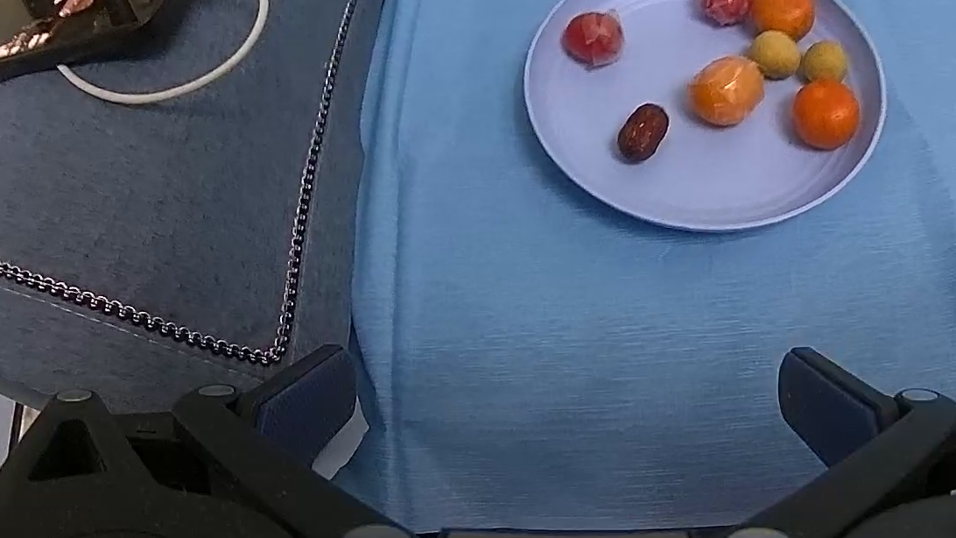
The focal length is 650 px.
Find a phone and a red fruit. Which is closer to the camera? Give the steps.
Phone: pixel (73, 10), depth ≈ 23.1 cm
Red fruit: pixel (593, 38), depth ≈ 36.0 cm
Compare the depths: 23.1 < 36.0
Answer: phone
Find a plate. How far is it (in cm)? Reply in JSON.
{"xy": [744, 176], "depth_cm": 33.0}
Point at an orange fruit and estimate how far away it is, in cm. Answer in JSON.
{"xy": [826, 109], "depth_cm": 31.7}
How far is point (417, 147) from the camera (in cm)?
36.4
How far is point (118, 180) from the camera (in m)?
0.21
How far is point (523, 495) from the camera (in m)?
0.27
